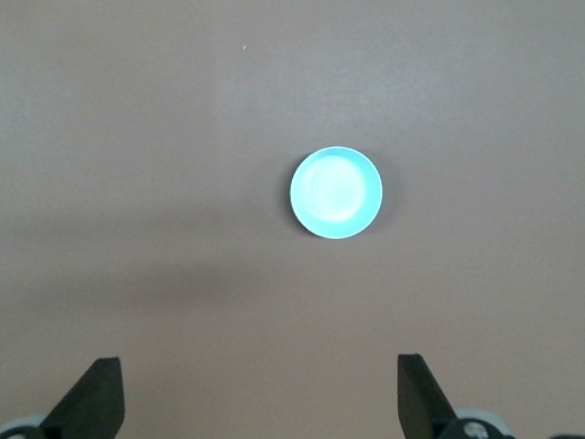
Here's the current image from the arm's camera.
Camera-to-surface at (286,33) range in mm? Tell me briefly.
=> Depth: 611 millimetres.
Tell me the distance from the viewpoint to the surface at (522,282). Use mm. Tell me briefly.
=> 683 millimetres, roughly.
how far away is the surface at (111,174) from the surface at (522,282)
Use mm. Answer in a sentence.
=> That's roughly 606 millimetres.
